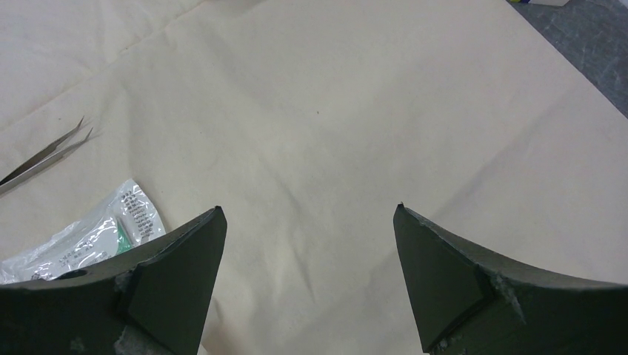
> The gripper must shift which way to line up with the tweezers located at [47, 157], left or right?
left
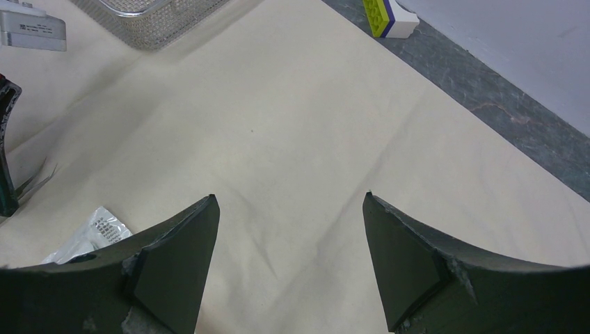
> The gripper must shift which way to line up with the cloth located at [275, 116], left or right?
left
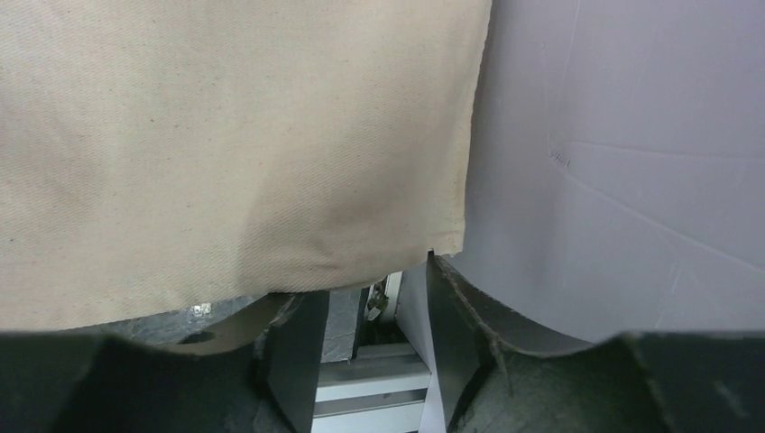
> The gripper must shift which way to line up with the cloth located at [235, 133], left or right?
left
